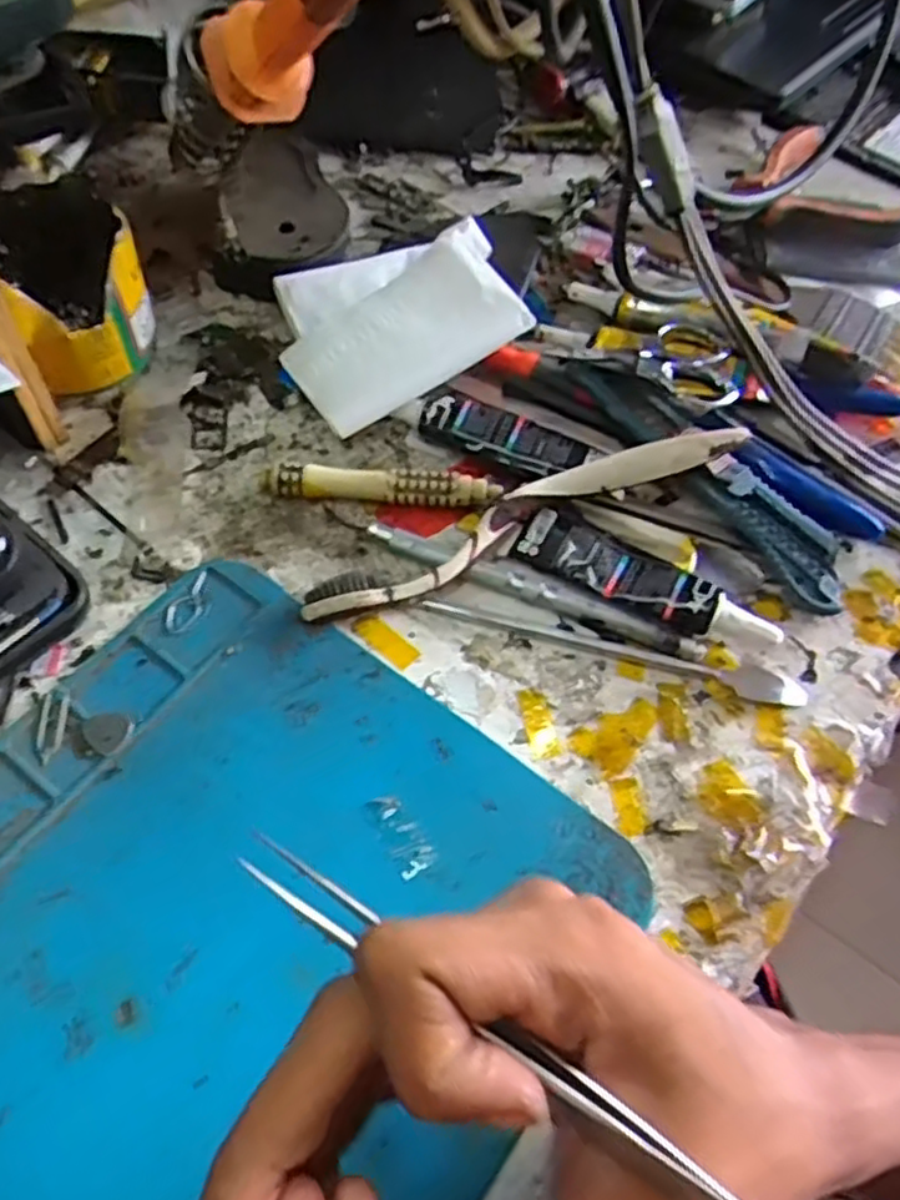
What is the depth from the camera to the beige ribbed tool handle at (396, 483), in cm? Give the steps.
Opposite edges: (263, 480), (503, 492)
True span parallel to the image plane ≈ 9.4 cm
Span in the image = √((503 − 263)² + (492 − 480)²) = 240 px
Focal length ≈ 850 px
Distance from the camera = focal length × true span / span in the image = 850 × 9.4 / 240 = 33.3 cm
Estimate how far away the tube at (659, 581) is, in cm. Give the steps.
Opposite edges: (527, 520), (777, 645)
True span parallel to the image plane ≈ 10.4 cm
Span in the image = √((777 − 527)² + (645 − 520)²) = 280 px
Distance from the camera = focal length × true span / span in the image = 850 × 10.4 / 280 = 31.6 cm
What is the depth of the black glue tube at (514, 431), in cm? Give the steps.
Opposite edges: (421, 405), (581, 465)
True span parallel to the image plane ≈ 6.9 cm
Span in the image = √((581 − 421)² + (465 − 405)²) = 171 px
Distance from the camera = focal length × true span / span in the image = 850 × 6.9 / 171 = 34.3 cm
